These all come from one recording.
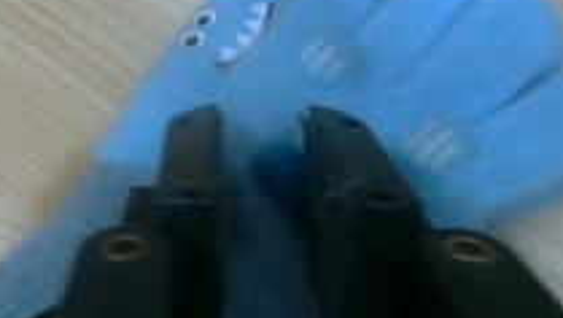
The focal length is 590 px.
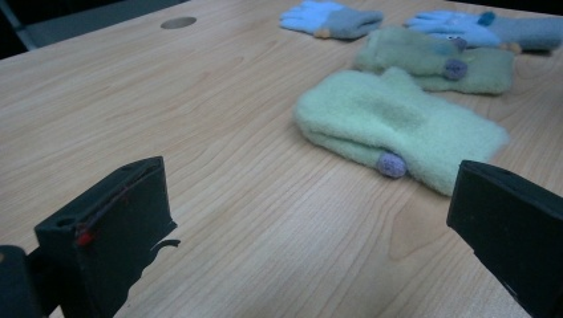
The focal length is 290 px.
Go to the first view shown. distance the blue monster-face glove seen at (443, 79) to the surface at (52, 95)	9.2 centimetres.
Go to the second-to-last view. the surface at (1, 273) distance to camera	10.8 centimetres.
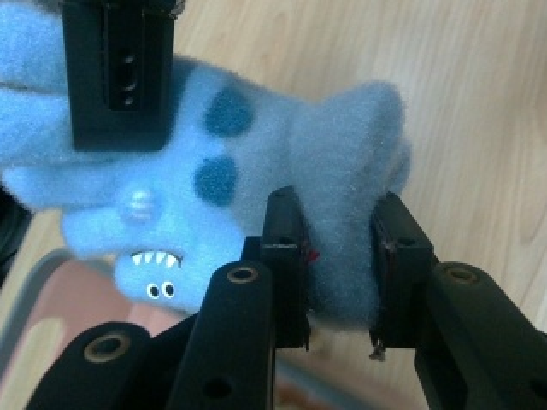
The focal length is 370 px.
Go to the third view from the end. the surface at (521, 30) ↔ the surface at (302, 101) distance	4.3 centimetres.
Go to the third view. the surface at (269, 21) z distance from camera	34.1 centimetres.
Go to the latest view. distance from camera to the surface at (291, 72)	30.8 centimetres.
